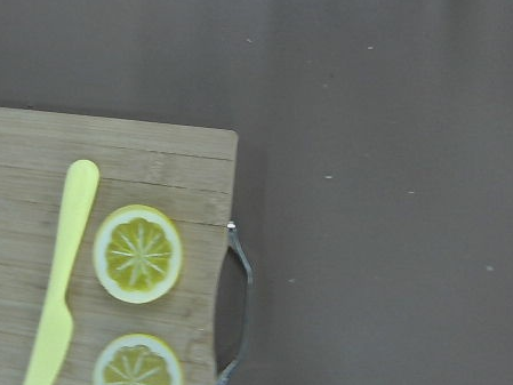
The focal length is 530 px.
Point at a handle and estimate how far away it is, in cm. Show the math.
Location: (81, 177)
Edges: (59, 300), (85, 160)
Size in pixels = √((85 − 59)² + (300 − 160)²) = 142 px
Physical size ≈ 9.6 cm
Distance = focal length × physical size / size in pixels = 530 × 9.6 / 142 = 35.8 cm
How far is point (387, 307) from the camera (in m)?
0.34
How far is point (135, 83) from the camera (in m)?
0.39
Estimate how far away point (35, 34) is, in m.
0.40
